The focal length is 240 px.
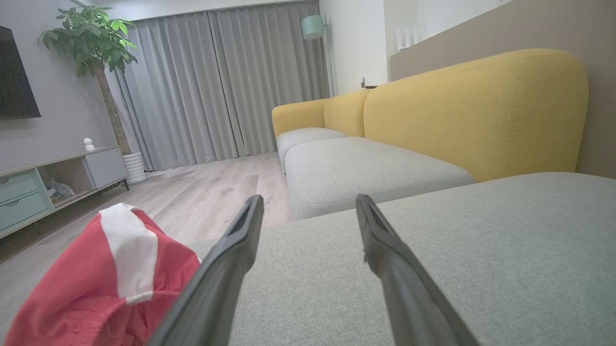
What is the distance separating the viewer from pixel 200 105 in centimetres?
345.8

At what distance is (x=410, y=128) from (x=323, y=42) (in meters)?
2.979

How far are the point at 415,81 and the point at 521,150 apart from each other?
1.935ft

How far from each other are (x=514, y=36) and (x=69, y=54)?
3754mm

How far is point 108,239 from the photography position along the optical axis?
18.8 centimetres

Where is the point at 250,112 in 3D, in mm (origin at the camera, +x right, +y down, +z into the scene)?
(-879, -1093, 3589)

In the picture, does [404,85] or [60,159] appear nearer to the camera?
[404,85]

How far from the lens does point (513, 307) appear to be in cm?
21.9

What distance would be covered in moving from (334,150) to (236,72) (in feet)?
9.600

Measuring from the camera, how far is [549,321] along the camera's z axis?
20.1 centimetres

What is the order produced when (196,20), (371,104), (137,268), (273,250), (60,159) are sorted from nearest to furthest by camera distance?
1. (137,268)
2. (273,250)
3. (371,104)
4. (60,159)
5. (196,20)

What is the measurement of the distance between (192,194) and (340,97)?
5.324 feet

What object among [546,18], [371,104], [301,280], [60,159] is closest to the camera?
[301,280]

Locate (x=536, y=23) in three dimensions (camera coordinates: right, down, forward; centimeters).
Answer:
(81.5, -57.3, 78.6)

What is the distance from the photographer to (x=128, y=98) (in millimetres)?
3270

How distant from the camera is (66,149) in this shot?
221.3 cm

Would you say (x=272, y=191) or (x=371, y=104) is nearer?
(x=371, y=104)

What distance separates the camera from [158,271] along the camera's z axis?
0.691 ft

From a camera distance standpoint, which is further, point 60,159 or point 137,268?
point 60,159

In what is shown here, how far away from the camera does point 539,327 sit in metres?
0.198

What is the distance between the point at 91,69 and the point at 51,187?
1.513m

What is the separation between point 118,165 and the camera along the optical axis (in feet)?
7.996

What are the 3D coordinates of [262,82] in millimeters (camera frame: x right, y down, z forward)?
(-688, -1510, 3505)
